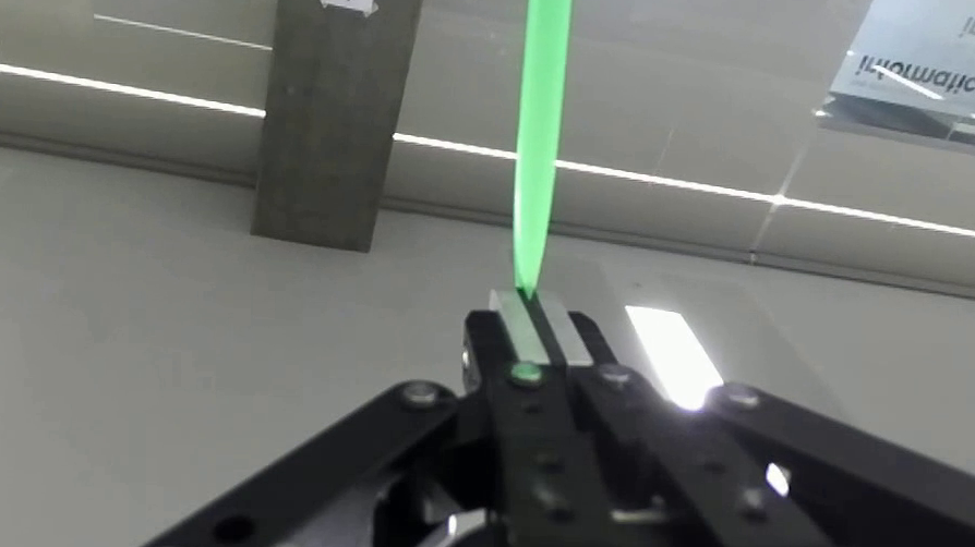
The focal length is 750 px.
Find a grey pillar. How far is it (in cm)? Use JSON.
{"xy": [337, 117], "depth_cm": 327.4}
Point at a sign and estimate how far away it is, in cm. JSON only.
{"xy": [958, 52], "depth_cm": 392.5}
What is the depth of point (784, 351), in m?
3.64
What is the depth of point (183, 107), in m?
3.79
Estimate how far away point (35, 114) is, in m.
3.79
